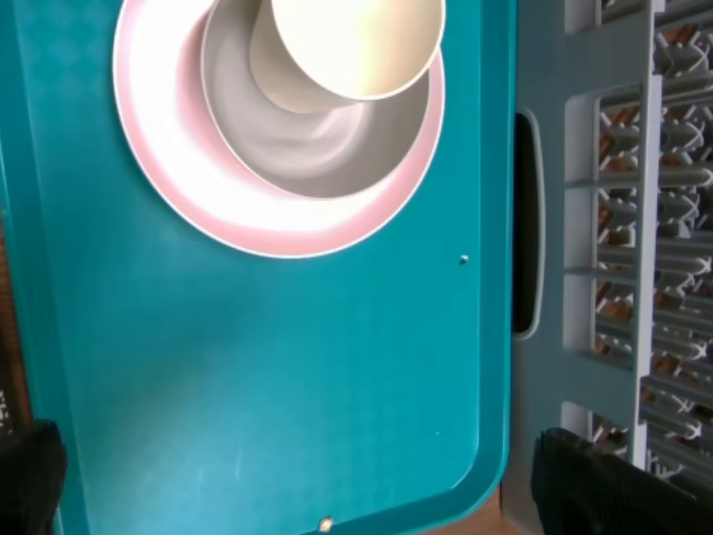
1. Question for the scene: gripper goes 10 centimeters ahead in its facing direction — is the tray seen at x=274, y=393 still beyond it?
Yes
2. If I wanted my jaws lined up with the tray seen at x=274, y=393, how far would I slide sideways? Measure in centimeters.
Left: 1.6 centimeters
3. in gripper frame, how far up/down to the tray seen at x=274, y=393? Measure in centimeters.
Down: 13.1 centimeters
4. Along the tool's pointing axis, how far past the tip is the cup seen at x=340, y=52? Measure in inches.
5.6 inches
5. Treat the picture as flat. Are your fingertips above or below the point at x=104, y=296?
Below
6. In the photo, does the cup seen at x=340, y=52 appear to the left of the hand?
No
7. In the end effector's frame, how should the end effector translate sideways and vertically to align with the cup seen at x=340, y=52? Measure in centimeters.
Right: 1.7 centimeters, up: 6.5 centimeters
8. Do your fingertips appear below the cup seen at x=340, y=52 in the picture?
Yes
